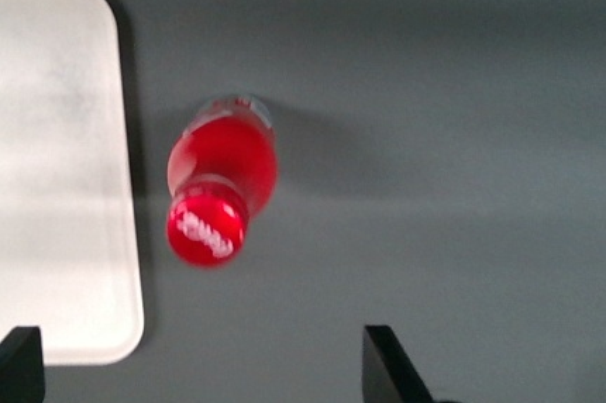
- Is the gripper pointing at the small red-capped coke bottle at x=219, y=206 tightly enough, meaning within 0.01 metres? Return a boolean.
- false
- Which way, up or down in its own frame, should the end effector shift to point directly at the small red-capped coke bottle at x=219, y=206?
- up
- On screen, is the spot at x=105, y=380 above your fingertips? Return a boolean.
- false
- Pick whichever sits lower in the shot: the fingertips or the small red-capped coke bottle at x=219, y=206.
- the fingertips
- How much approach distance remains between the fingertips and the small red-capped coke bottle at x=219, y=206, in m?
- 0.029 metres
